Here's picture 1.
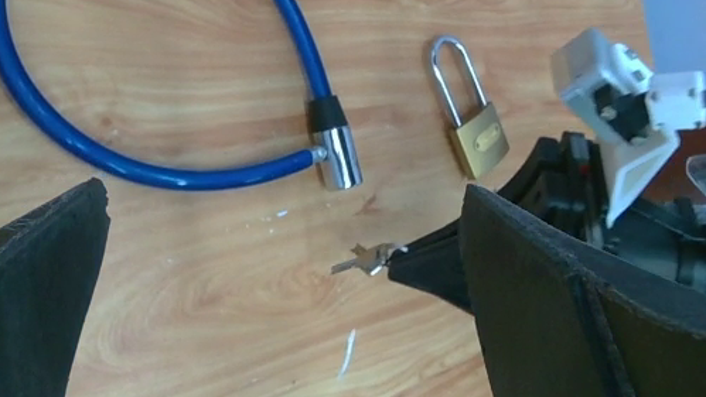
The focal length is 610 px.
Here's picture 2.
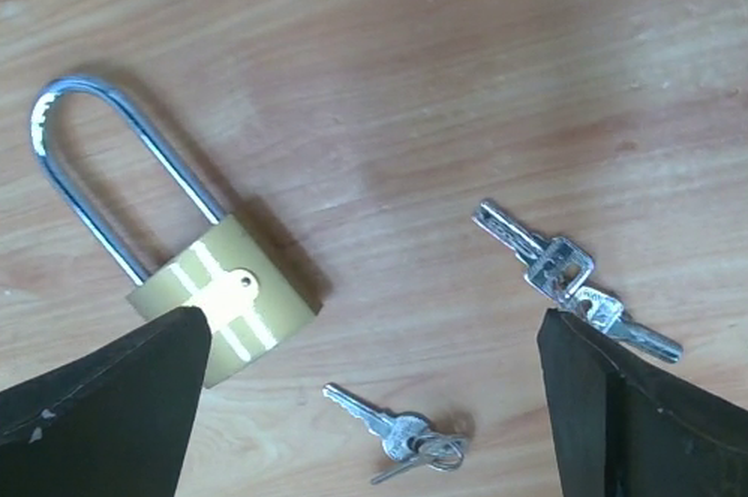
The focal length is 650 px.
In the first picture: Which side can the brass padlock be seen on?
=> Right
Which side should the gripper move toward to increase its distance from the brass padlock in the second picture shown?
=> Right
